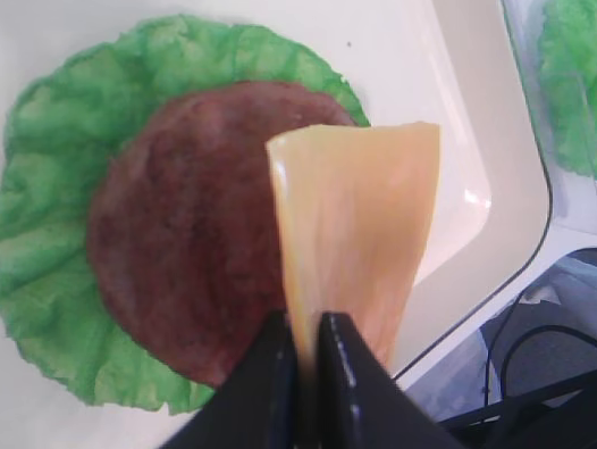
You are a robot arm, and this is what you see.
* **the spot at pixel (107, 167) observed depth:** 15.0 cm
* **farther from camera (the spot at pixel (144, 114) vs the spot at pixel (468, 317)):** The spot at pixel (468, 317)
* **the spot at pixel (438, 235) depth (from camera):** 24.0 cm
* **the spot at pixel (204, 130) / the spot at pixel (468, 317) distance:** 14.7 cm
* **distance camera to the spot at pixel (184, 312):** 14.9 cm
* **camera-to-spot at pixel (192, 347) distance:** 15.3 cm
